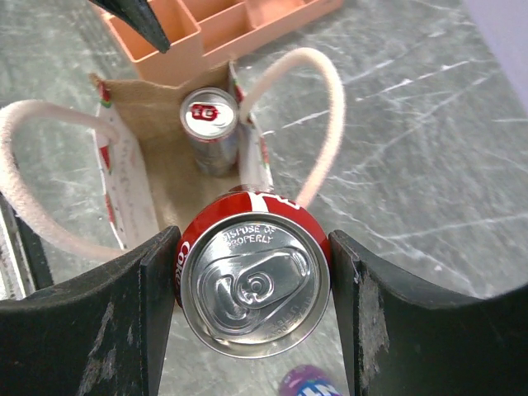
* **the beverage located at 209,110 → the purple soda can located at 305,379 length:** 11.3 in.
* **the beverage located at 209,110 width (real):** 1.8 in.
* **grip width for the Coke can located at 252,274:** 2.2 in.
* **the beverage located at 209,110 depth estimate:** 11.7 in.
* **depth to the purple soda can located at 305,379:** 13.2 in.
